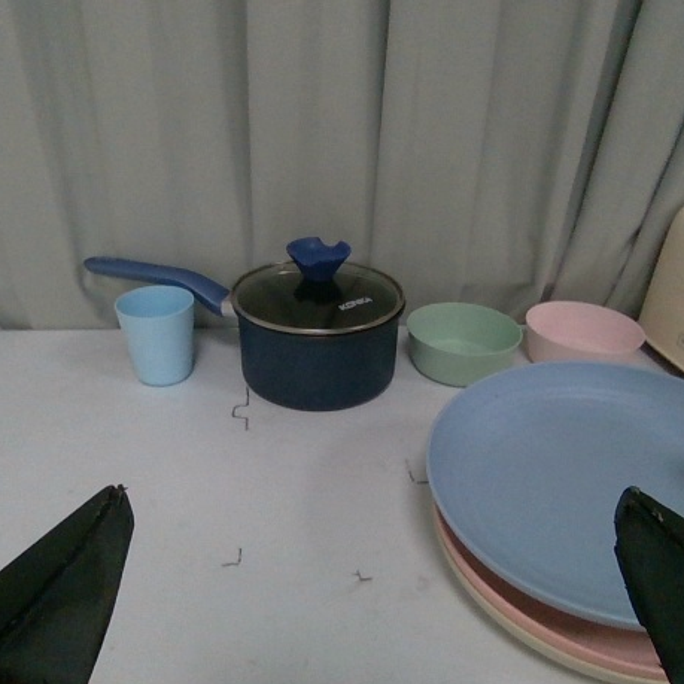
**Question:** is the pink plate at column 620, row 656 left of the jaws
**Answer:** No.

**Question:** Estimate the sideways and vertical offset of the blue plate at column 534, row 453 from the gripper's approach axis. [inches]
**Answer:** Right by 6.6 inches; down by 8.5 inches.

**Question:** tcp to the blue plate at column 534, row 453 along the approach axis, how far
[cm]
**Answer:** 28.4 centimetres.

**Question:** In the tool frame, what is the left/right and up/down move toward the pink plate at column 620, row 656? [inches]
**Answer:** Right by 6.4 inches; down by 9.1 inches.

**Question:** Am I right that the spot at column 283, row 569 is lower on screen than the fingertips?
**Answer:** Yes.

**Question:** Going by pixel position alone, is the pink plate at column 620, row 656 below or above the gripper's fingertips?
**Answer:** Below.

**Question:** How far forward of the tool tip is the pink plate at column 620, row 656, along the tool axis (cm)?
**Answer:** 12.3 centimetres.

